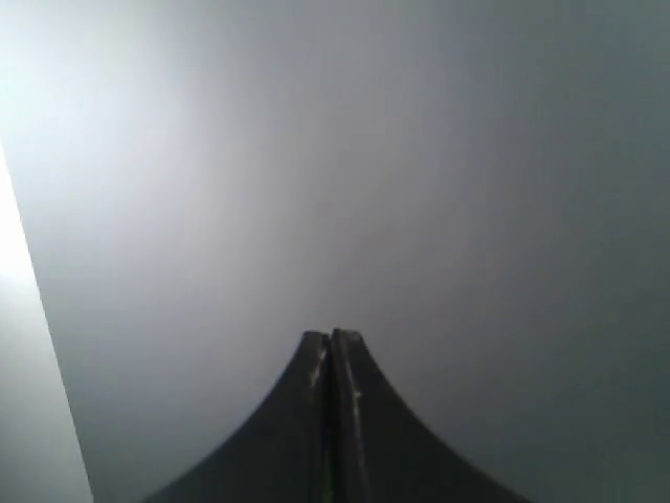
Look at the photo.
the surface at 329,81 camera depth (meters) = 0.25
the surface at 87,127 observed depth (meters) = 0.26
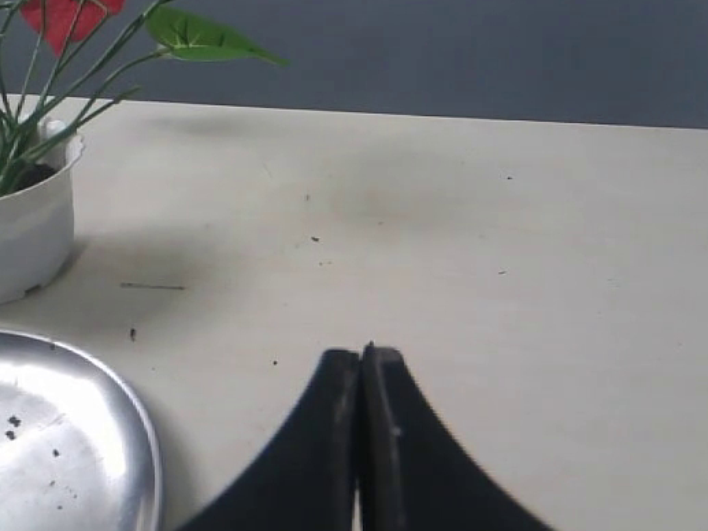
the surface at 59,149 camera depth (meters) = 0.43
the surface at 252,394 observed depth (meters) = 0.37
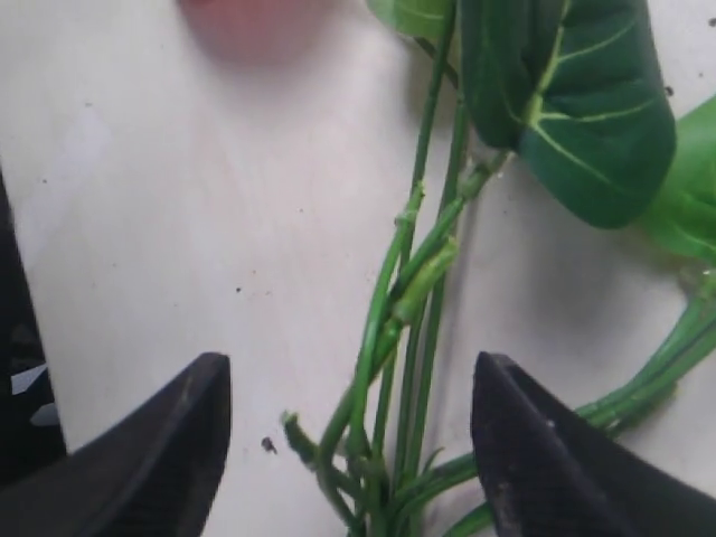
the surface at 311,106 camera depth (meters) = 0.21
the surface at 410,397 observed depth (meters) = 0.18
